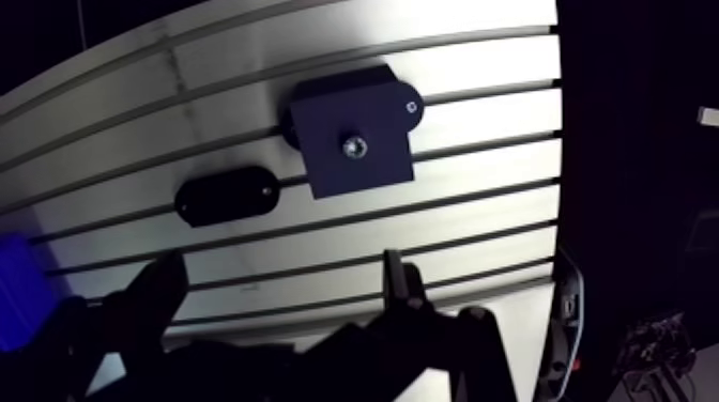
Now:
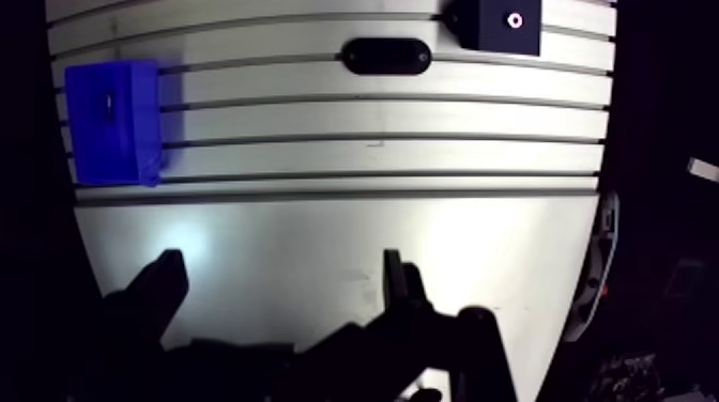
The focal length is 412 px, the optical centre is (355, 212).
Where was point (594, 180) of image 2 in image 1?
[548, 265]
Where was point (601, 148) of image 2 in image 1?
[554, 227]
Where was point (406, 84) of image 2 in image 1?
[261, 222]
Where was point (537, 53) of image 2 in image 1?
[412, 179]
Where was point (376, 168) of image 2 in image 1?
[260, 309]
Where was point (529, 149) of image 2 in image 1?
[446, 256]
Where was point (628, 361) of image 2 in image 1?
[655, 325]
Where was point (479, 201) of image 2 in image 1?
hidden
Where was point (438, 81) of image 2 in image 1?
[298, 210]
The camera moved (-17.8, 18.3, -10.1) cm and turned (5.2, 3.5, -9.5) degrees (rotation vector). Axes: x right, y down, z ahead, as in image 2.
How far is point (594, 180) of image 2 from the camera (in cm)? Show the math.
Match in image 1: (548, 265)
Lens distortion: too large to triangulate
Depth by eye ~ 53.5 cm
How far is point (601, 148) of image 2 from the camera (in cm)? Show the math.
Match in image 1: (554, 227)
Lens distortion: too large to triangulate
Depth by eye ~ 51.4 cm
